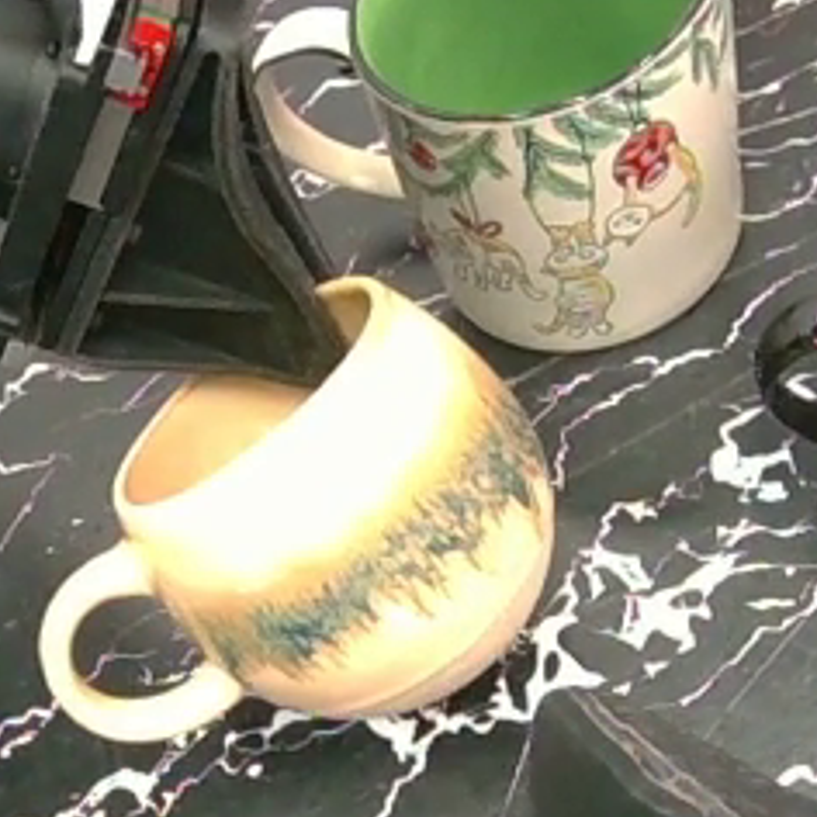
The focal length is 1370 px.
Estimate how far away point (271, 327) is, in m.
0.346
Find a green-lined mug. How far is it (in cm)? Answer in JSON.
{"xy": [538, 39], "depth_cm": 43.6}
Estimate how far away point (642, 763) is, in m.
0.117
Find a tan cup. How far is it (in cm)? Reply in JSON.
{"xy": [344, 534], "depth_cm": 29.8}
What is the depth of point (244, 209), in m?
0.312
